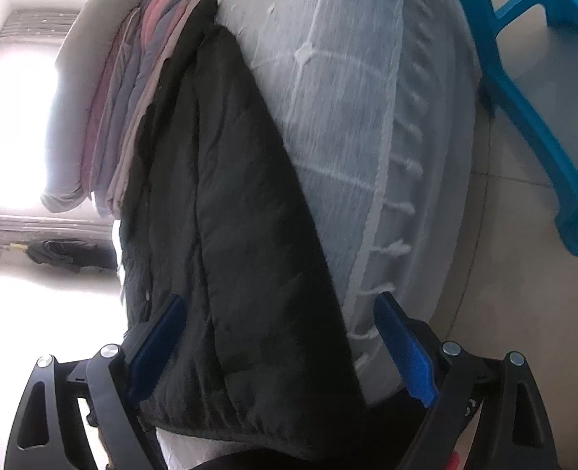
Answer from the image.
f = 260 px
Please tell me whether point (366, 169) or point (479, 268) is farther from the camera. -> point (479, 268)
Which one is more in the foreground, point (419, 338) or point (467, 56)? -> point (419, 338)
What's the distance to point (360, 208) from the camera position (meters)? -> 0.143
